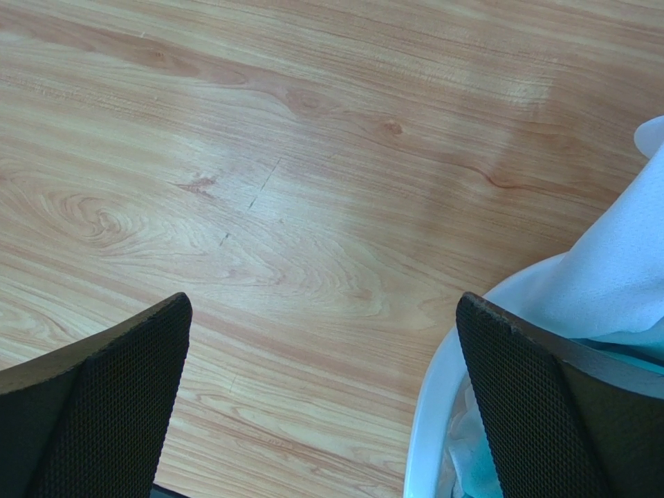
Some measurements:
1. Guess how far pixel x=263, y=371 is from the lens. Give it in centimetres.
26.6 centimetres.
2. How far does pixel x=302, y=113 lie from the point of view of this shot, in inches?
9.2 inches.
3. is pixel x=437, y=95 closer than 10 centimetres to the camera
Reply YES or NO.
NO.
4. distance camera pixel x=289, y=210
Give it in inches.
9.7 inches.
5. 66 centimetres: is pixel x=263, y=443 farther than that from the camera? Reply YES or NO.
NO.
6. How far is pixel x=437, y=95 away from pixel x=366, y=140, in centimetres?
4.1 centimetres.
